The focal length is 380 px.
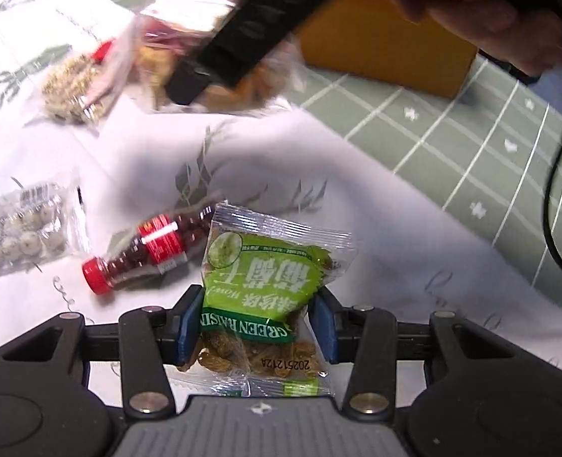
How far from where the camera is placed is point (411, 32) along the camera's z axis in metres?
0.275

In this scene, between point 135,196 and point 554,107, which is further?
point 554,107

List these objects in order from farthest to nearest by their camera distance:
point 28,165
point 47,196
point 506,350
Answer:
point 28,165 > point 47,196 > point 506,350

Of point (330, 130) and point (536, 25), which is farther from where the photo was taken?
point (330, 130)

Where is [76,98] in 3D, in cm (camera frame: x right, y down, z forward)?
(-17.1, -10.7, 26.6)

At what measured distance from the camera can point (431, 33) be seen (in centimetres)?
27.0

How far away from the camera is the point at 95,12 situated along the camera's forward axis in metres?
0.383

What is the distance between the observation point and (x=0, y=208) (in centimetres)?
21.4

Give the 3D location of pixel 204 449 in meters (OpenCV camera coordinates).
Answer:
(-0.011, 0.035, 0.051)

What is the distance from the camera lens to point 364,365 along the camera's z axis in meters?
0.075

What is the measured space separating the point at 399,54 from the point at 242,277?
262 millimetres

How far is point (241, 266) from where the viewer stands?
0.470 ft

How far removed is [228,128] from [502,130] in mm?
261

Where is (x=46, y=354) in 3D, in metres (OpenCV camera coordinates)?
(-0.056, 0.032, 0.075)

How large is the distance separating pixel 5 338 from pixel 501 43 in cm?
30.6

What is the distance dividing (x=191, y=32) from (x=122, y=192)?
0.135 meters

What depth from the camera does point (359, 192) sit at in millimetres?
260

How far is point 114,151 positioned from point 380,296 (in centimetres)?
21.9

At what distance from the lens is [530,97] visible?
34.8 cm

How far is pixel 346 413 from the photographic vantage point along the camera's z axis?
0.202 ft

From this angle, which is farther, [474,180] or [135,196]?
[474,180]

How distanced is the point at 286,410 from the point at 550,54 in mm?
154

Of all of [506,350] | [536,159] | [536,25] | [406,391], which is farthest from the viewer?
[536,159]
